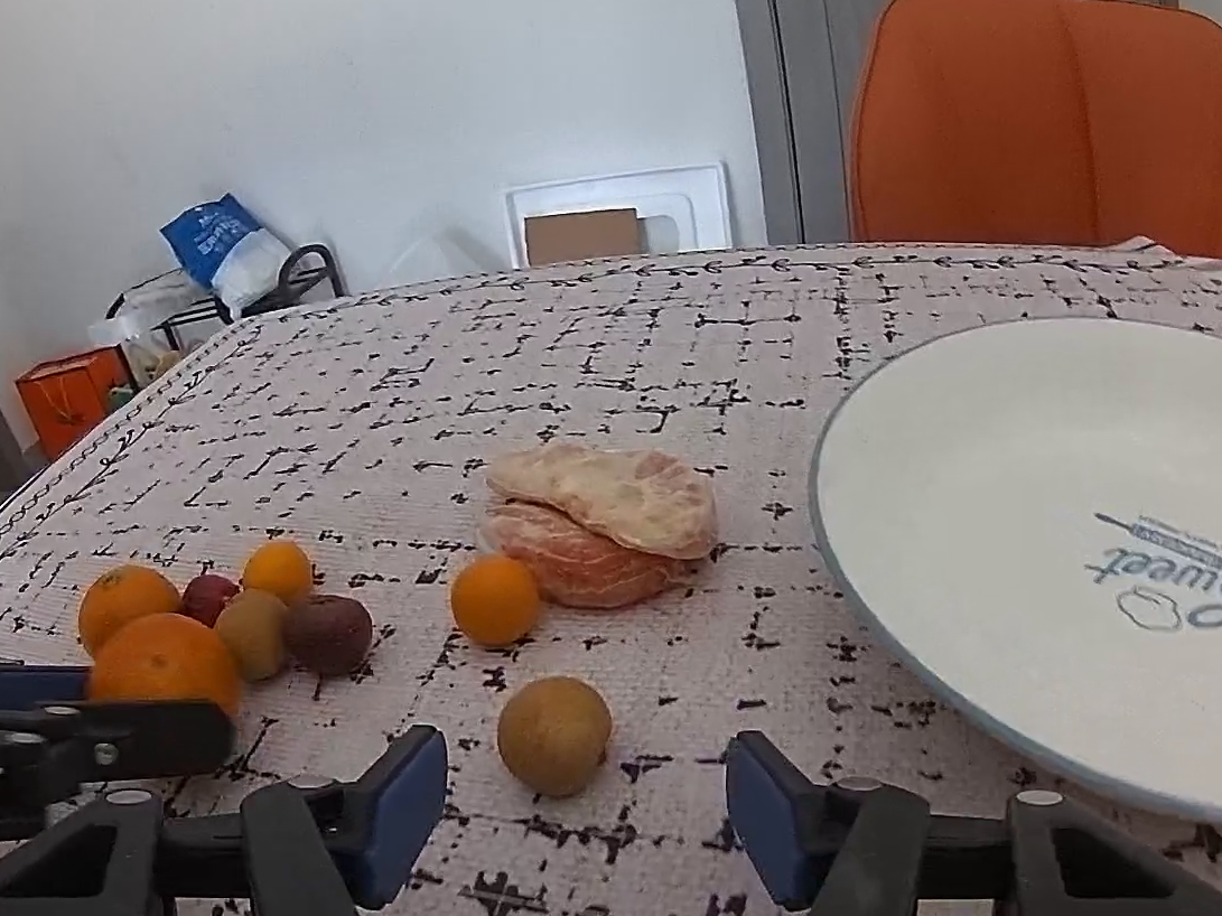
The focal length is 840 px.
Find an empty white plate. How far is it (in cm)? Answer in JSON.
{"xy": [1009, 534], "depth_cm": 21.7}
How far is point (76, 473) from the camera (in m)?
0.406
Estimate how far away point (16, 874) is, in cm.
6.5
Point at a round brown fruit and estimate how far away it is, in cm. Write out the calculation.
Location: (556, 736)
Edges: (540, 796), (565, 676)
Apparent size = sqrt((565 - 540)^2 + (796 - 676)^2) = 123 px
True size: about 2.8 cm
Depth = focal length * true size / apparent size = 840 * 2.8 / 123 = 19.1 cm
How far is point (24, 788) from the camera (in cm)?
12.6
